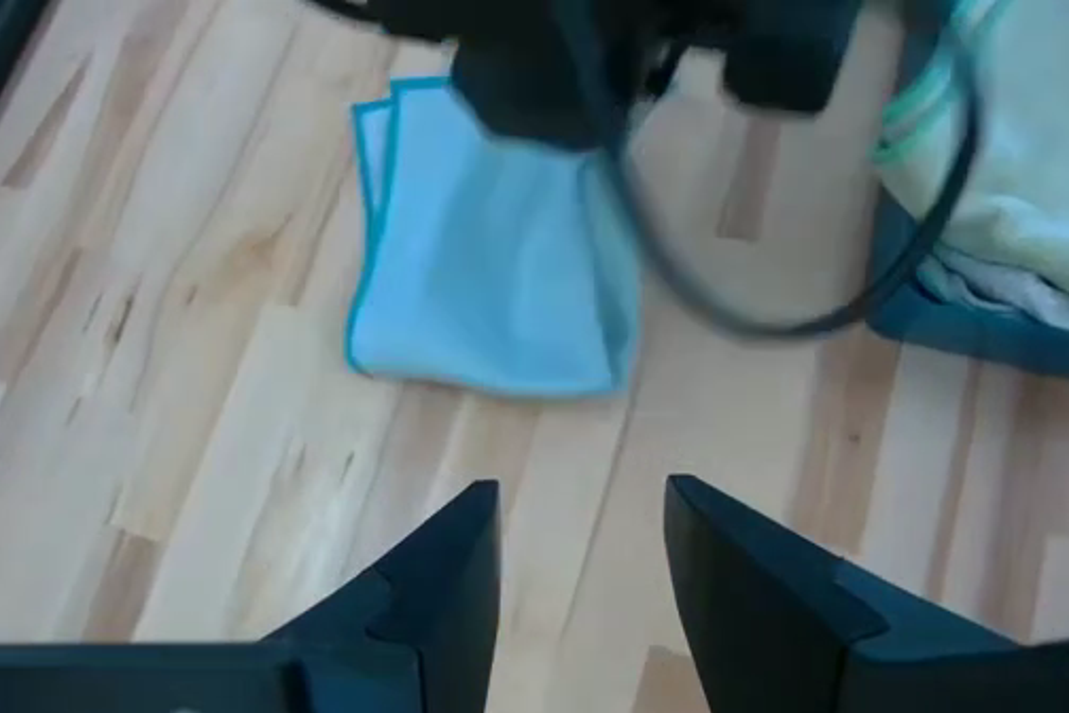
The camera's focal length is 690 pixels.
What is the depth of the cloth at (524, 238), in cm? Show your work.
Real size ≈ 15.5 cm
Opposite edges: (368, 234), (633, 242)
Size in the image = sqrt((633 - 368)^2 + (242 - 234)^2) = 265 px
Depth = focal length * real size / size in the image = 690 * 15.5 / 265 = 40.4 cm
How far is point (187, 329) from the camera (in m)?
0.403
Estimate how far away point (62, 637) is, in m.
0.369
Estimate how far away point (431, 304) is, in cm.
39.5
